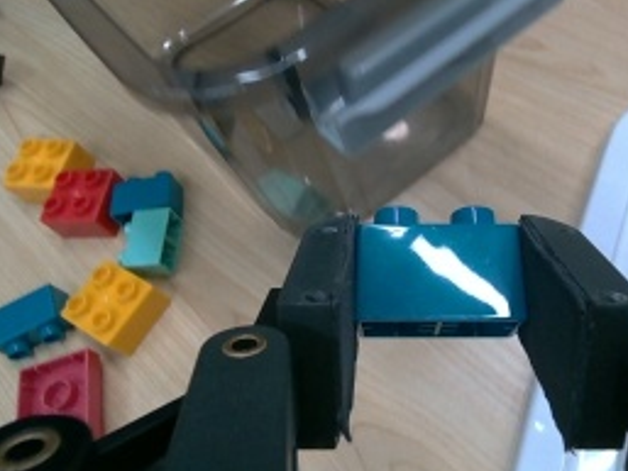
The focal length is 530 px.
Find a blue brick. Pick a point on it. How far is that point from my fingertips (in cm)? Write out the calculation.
Where the fingertips would meet: at (436, 267), depth ~ 11.2 cm
Blue brick: at (23, 323), depth ~ 24.1 cm
Forward = object depth - fingertip depth = 24.1 - 11.2 = 12.9 cm
Right of the fingertips ~ -17.9 cm
Down from the fingertips ~ 3.5 cm
Straight-line distance = sqrt(forward**2 + right**2 + down**2) = sqrt(12.9**2 + (-17.9)**2 + 3.5**2) = 22.3 cm
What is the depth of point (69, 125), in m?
0.322
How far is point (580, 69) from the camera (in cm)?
29.4
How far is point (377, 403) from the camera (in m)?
0.219
